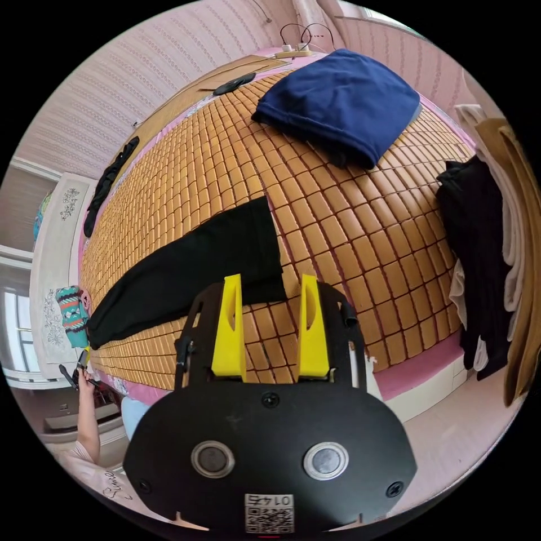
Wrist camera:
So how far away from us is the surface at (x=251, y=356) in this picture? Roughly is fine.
roughly 21 cm
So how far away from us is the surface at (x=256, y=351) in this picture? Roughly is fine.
roughly 21 cm
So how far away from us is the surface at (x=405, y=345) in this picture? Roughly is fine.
roughly 15 cm
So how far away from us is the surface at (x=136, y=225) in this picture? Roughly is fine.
roughly 35 cm
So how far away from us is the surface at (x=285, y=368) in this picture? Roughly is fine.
roughly 19 cm
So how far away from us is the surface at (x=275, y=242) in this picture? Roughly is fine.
roughly 21 cm
